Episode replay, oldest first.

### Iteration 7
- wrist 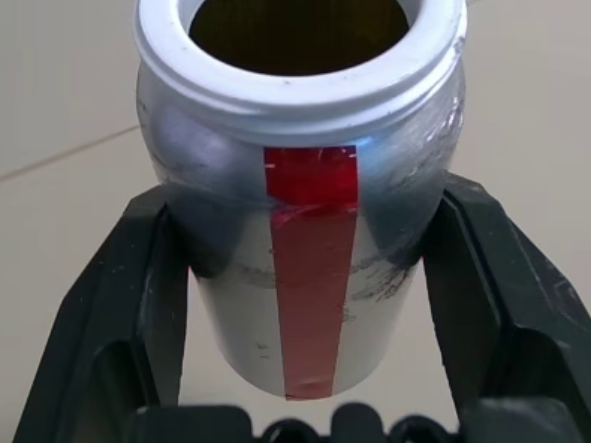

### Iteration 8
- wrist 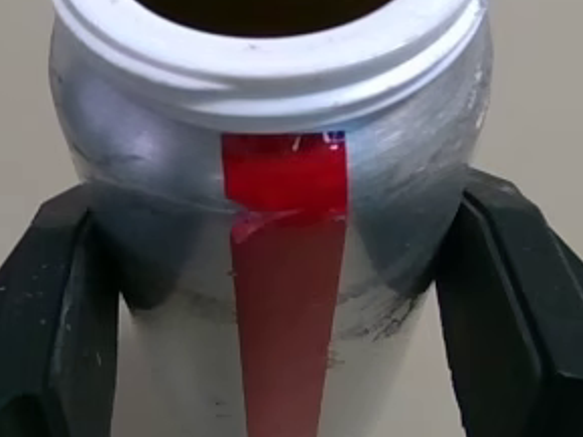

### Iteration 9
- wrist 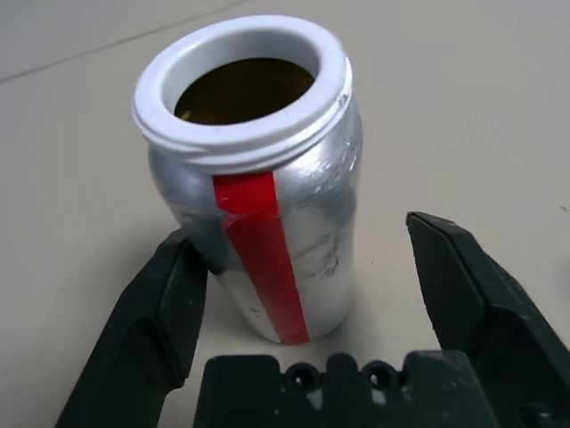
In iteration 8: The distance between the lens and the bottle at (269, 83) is 2.8in.
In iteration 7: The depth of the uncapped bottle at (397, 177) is 3.1in.
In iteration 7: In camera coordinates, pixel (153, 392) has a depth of 3.3in.
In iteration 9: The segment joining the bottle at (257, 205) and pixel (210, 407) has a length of 1.5in.
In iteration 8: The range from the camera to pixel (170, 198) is 3.2in.
